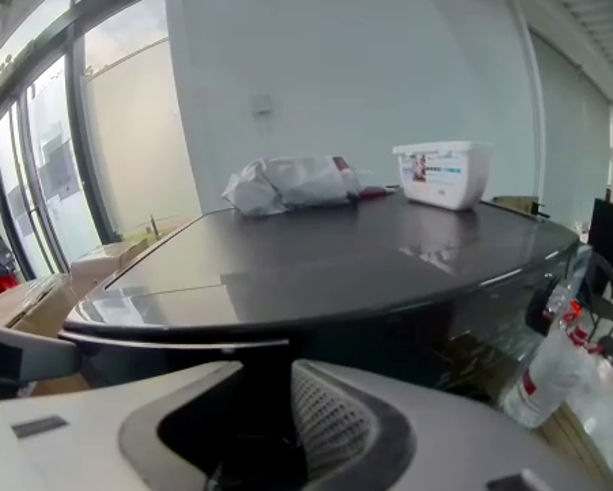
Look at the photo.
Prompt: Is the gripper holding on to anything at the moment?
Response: No, its jaws are open and nothing is held between them.

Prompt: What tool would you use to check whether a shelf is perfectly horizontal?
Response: A spirit level

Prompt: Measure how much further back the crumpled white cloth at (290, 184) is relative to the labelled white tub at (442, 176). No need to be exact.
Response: 3 in

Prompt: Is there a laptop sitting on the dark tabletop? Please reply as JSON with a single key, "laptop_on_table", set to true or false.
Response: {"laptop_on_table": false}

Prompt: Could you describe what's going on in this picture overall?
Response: A glossy dark tabletop sits in front of a pale wall, with a crumpled white item and a white tub resting on it. Tall windows and cardboard boxes are on the left, and clear plastic bottles are on the right. The open jaws of a gripper are in the foreground.

